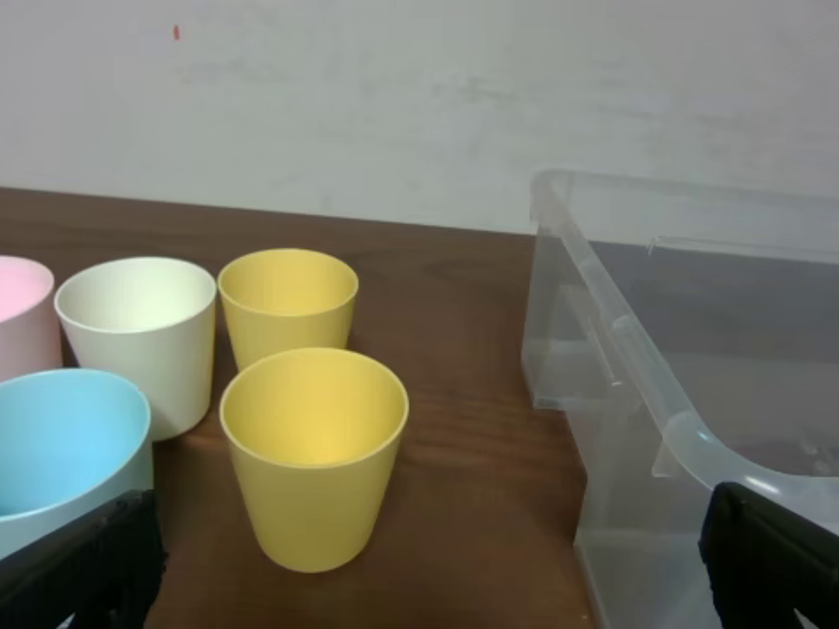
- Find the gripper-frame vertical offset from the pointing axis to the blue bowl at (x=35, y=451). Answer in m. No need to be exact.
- 0.08 metres down
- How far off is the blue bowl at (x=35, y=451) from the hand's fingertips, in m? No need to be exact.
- 0.22 metres
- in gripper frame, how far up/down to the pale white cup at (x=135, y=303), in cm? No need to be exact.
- 6 centimetres down
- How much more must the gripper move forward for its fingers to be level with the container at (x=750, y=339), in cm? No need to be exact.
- 32 centimetres
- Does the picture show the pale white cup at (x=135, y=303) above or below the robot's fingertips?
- above
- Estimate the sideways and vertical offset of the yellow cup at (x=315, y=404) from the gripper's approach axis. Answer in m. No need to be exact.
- 0.05 metres left, 0.09 metres down
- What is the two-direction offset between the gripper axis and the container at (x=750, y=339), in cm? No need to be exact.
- 26 centimetres right, 14 centimetres down
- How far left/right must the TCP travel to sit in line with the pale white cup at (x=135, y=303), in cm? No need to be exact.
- 16 centimetres left
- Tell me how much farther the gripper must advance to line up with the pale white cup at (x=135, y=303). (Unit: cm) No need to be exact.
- 22 centimetres
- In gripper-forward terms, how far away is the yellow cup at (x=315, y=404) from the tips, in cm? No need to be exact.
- 16 centimetres
